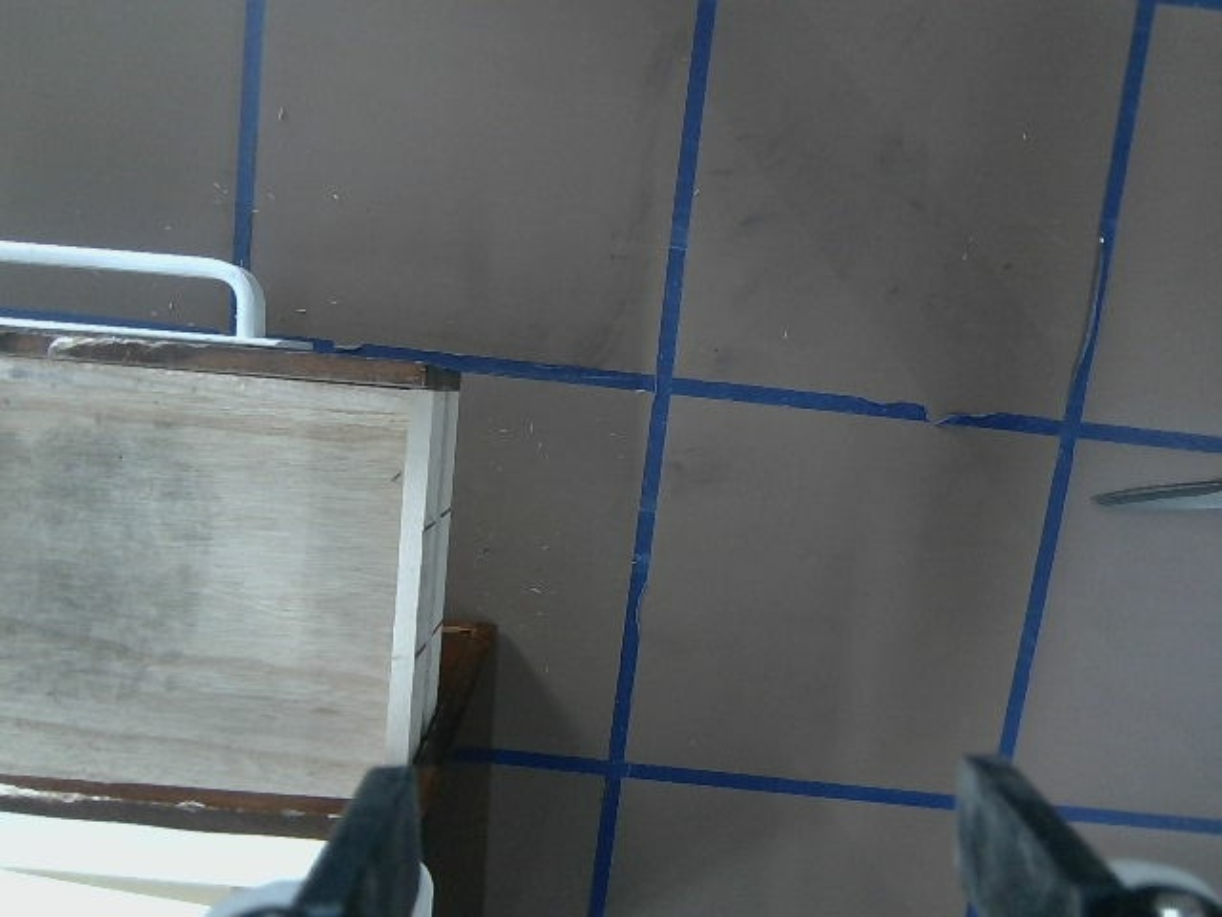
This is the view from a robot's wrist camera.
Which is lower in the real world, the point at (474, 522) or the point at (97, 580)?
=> The point at (474, 522)
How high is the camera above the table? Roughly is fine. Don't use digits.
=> Fifty-one centimetres
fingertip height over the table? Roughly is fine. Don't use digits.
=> Thirty-six centimetres
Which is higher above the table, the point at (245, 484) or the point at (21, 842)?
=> The point at (21, 842)
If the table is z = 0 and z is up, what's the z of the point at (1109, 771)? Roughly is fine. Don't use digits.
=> Zero centimetres
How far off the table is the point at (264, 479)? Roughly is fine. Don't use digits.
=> Twelve centimetres
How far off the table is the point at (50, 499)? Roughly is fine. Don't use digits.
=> Twelve centimetres
